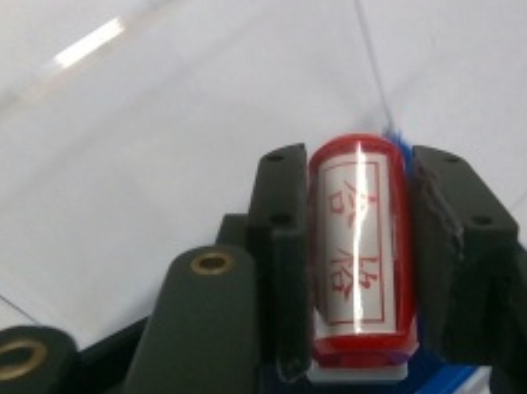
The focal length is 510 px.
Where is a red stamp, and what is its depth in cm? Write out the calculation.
Position in the image: (361, 247)
Edges: (363, 134), (363, 381)
Span in pixels = 381 - 134 = 247 px
Physical span ~ 5.3 cm
Depth = focal length * physical span / span in pixels = 510 * 5.3 / 247 = 10.9 cm
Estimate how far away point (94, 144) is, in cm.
22.2
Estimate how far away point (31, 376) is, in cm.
5.9
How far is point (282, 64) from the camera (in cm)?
23.2
